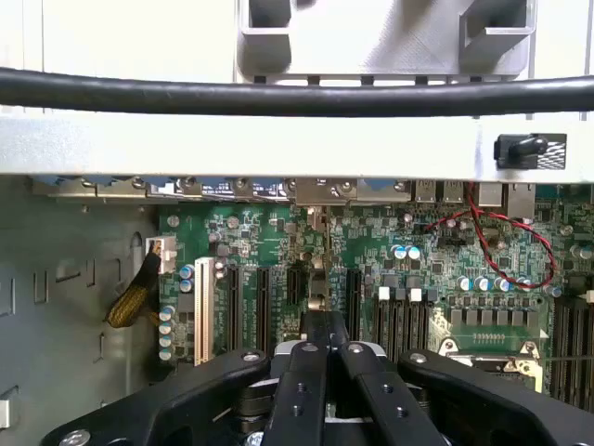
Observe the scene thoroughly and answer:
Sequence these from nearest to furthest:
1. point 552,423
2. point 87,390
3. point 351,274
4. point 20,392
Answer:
1. point 552,423
2. point 20,392
3. point 87,390
4. point 351,274

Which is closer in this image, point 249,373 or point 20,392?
point 249,373

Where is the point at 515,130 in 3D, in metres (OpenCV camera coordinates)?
(0.060, -0.027, 0.099)

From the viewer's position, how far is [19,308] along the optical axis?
0.467 ft

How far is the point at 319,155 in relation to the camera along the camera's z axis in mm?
99

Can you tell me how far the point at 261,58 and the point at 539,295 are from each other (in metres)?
0.253

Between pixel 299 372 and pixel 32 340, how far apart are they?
122 mm

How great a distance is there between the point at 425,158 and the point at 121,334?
207mm

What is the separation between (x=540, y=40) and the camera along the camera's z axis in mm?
264

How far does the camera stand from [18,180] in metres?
0.137

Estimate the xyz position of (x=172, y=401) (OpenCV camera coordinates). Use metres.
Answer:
(-0.029, 0.041, 0.085)

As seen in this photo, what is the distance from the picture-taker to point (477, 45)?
0.238 m

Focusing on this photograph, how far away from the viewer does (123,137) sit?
99 millimetres

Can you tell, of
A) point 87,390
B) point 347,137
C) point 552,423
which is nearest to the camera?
point 552,423

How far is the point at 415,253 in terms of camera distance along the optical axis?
242 millimetres

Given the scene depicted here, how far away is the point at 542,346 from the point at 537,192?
10.6 centimetres

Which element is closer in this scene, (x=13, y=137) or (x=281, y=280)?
(x=13, y=137)

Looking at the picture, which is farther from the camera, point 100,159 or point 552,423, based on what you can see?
point 100,159

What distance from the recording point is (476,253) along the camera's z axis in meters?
0.250

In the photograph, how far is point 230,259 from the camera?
256 mm

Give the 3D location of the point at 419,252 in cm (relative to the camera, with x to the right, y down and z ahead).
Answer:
(8.5, 1.7, 25.0)

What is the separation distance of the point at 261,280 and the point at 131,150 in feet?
0.532

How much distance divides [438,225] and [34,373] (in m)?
0.236
